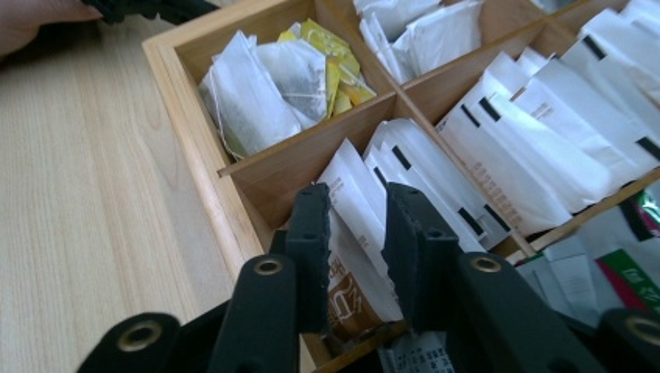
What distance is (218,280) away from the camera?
174mm

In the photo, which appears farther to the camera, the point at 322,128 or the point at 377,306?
the point at 322,128

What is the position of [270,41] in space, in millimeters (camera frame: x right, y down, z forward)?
(-27, -67, 156)

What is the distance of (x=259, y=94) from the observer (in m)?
0.133

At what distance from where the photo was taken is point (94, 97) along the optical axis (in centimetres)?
23.3

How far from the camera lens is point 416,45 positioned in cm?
14.5

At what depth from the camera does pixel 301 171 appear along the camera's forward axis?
0.447 ft

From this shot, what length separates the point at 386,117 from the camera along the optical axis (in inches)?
5.10

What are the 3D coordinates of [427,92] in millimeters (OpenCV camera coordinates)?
(37, -36, 129)

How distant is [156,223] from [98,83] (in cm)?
12.4

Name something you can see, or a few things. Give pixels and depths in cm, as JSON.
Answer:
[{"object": "white sachet", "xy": [354, 210], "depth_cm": 12.6}]

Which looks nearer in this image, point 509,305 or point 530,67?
point 509,305

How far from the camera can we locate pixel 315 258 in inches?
2.82

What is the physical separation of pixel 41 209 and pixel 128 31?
0.146 m

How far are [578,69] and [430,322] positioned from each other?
11.6 centimetres

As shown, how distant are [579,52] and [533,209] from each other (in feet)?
0.224

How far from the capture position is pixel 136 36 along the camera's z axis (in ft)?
0.835

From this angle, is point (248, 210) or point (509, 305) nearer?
point (509, 305)
